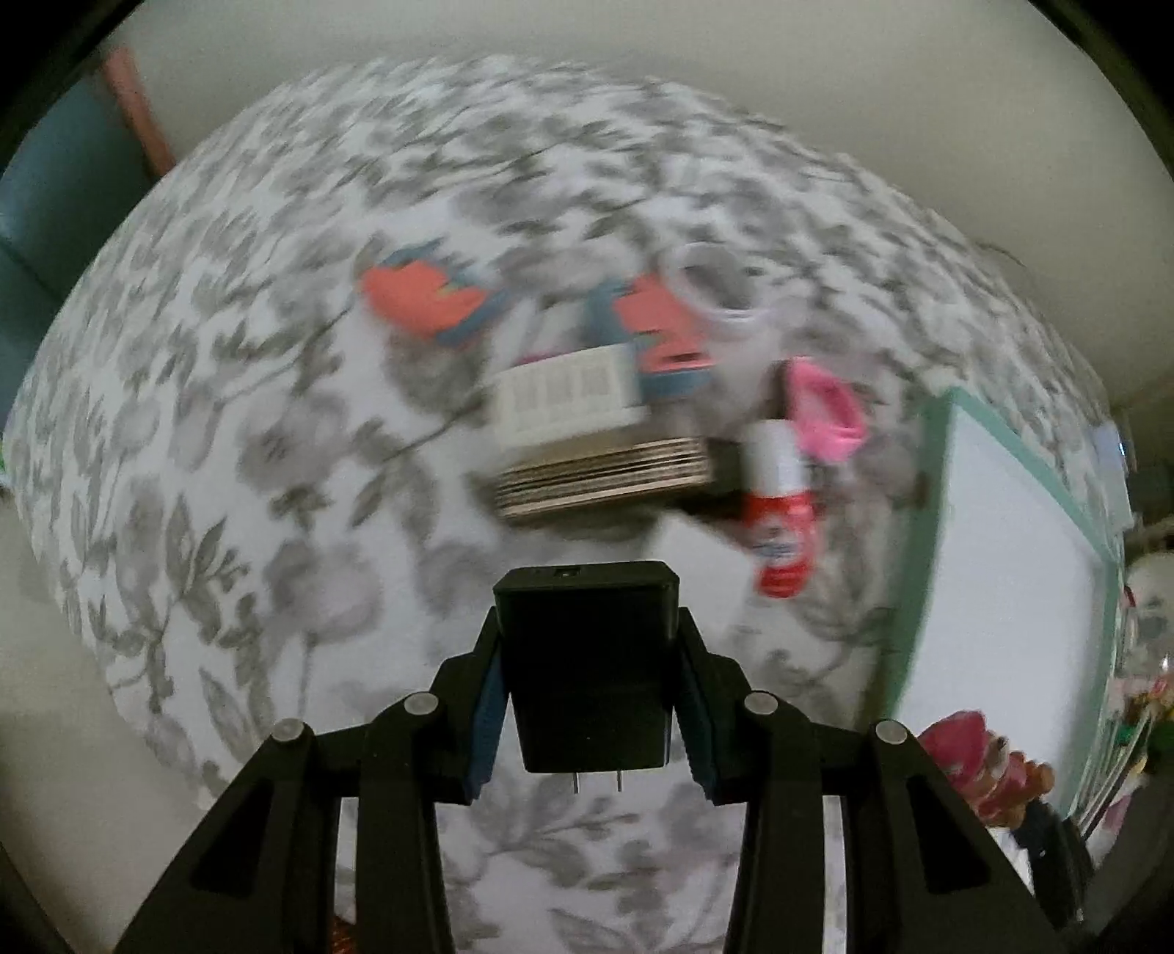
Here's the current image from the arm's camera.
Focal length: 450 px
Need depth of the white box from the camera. About 155 mm.
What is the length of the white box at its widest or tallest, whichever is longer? About 55 mm.
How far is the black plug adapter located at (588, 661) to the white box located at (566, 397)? About 92 mm.
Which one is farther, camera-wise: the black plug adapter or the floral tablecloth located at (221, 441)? The floral tablecloth.
